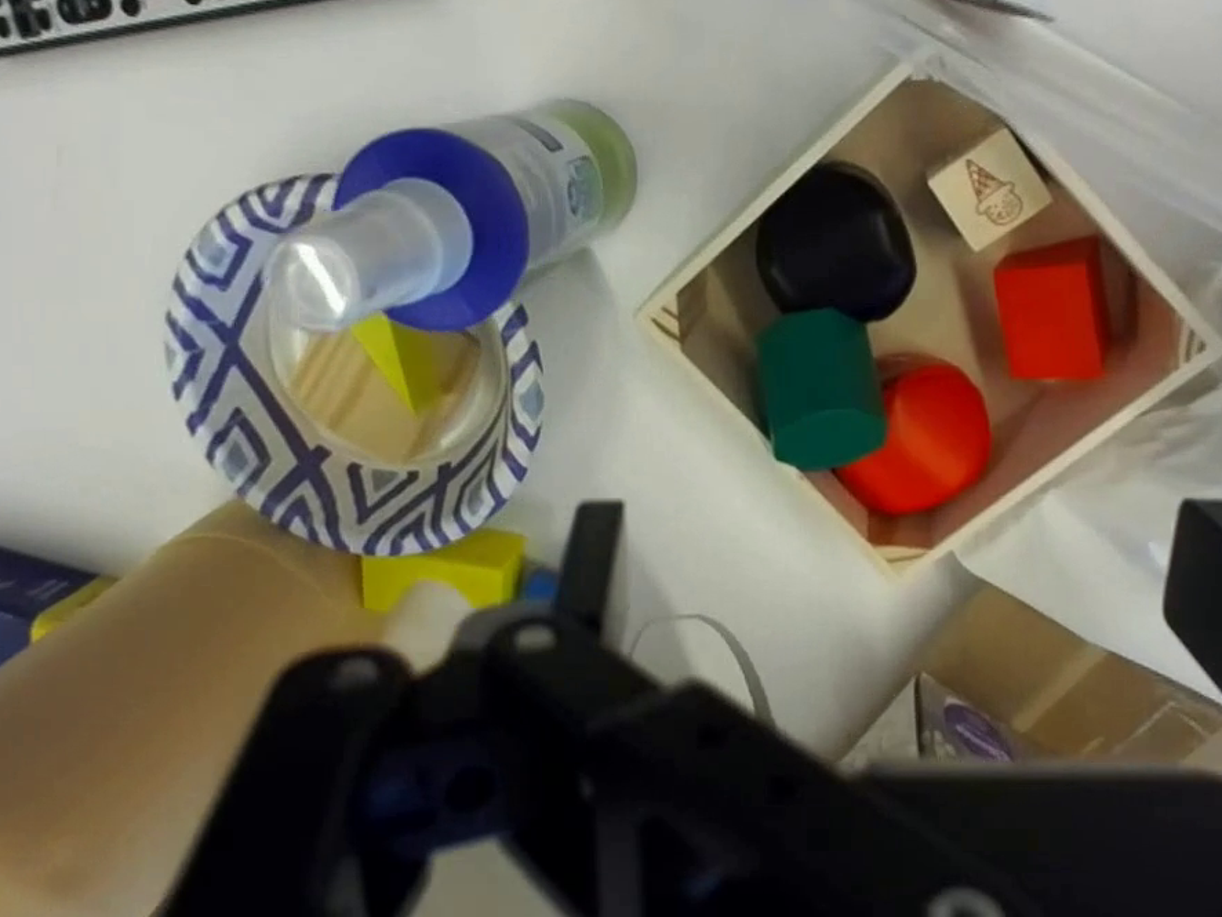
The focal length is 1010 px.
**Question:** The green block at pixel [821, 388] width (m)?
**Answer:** 0.04 m

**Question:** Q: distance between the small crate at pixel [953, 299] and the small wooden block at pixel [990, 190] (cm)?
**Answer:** 5 cm

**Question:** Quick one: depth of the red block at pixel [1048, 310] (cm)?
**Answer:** 35 cm

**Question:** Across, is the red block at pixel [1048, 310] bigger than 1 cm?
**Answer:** Yes

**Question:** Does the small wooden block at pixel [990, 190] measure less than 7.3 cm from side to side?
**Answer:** Yes

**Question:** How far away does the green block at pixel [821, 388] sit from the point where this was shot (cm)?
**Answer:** 32 cm

